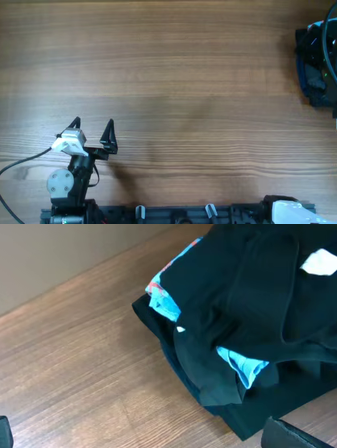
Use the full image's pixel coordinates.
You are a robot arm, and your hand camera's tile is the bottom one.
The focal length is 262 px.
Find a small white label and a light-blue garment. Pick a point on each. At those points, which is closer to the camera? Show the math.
Small white label: at (322, 263), depth ≈ 26.5 cm
Light-blue garment: at (165, 304), depth ≈ 40.6 cm
Depths: 26.5 < 40.6
Closer to the camera: small white label
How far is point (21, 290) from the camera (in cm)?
52.1
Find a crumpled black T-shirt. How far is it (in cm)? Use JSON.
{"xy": [274, 280], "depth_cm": 27.3}
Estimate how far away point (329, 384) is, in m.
0.369
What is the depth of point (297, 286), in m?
0.265
